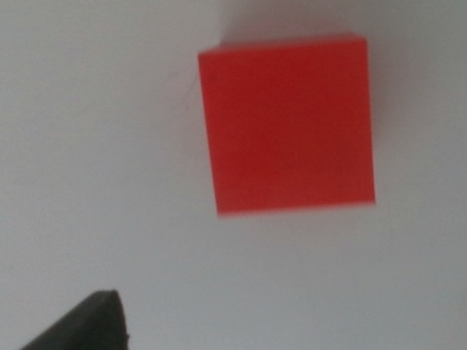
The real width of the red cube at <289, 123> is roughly 0.05 m.
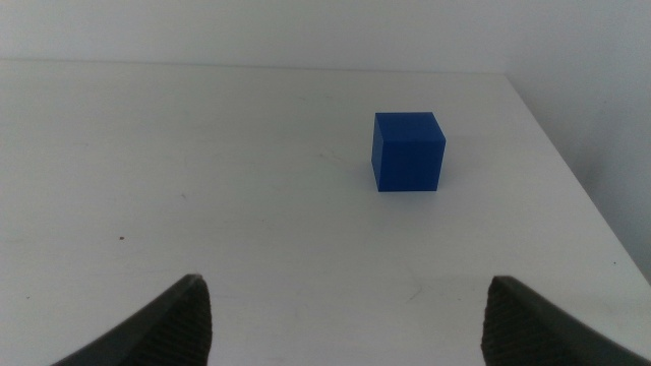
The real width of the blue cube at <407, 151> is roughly 0.06 m.
